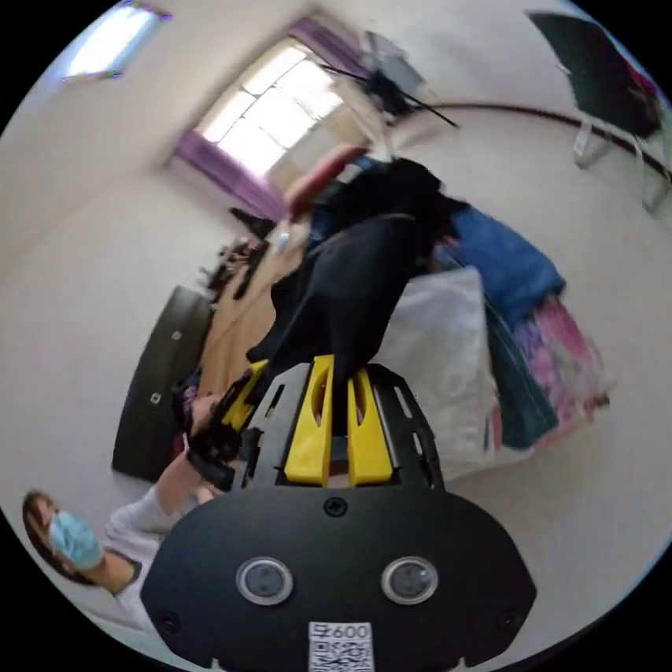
Find the depth of point x=145, y=332.
Answer: 1.8 metres
Find the depth of point x=193, y=226.
Answer: 2.9 metres
Find the depth of point x=264, y=223.
Answer: 4.0 metres
Find the depth of point x=310, y=387.
Answer: 0.1 metres
Find the depth of point x=190, y=348.
Answer: 2.1 metres
Find the depth of point x=260, y=190.
Answer: 3.7 metres
